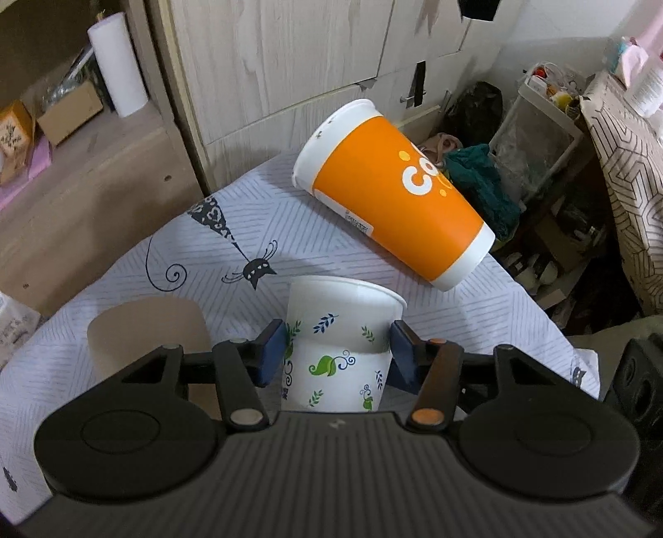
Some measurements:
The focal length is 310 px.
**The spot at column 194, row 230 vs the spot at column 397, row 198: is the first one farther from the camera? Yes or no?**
Yes

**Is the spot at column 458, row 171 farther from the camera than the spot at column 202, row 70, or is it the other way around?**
The spot at column 458, row 171

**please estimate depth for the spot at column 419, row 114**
84.2 centimeters

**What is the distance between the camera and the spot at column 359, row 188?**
19.3 centimeters

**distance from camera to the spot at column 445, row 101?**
89.6 centimeters

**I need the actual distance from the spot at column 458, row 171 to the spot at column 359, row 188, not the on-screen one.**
69.9 centimeters

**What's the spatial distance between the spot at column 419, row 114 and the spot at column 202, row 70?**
69.7 centimeters

